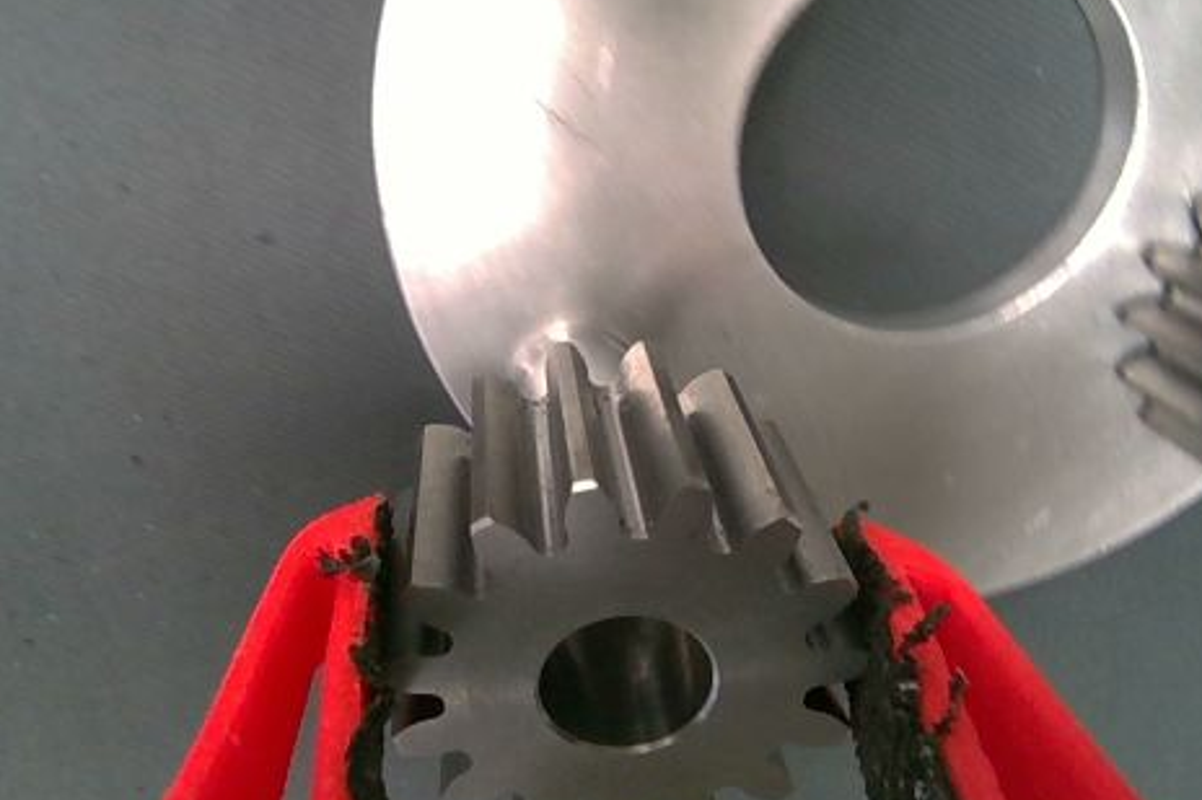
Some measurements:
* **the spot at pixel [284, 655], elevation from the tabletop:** 2.5 inches
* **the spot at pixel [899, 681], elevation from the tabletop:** 2.6 inches
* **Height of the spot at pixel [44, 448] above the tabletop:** 0.0 inches
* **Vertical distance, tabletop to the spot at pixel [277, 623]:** 2.4 inches
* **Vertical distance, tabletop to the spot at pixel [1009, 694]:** 2.8 inches
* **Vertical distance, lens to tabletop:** 5.0 inches
